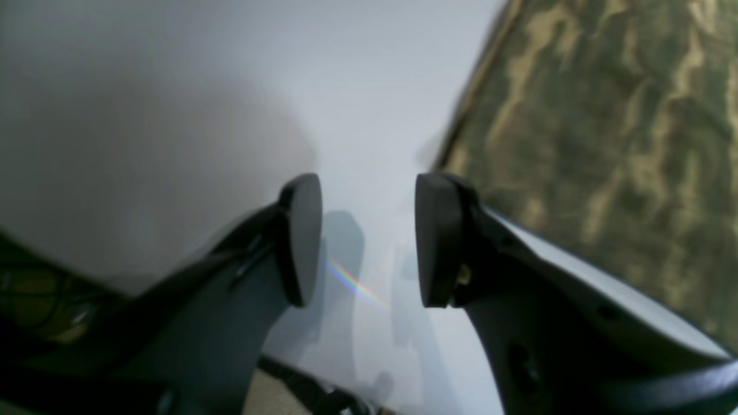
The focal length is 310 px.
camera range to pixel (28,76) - 14 cm.
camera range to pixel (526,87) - 18 cm.
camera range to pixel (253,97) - 16 cm.
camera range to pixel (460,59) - 18 cm.
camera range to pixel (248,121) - 16 cm.
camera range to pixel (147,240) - 14 cm.
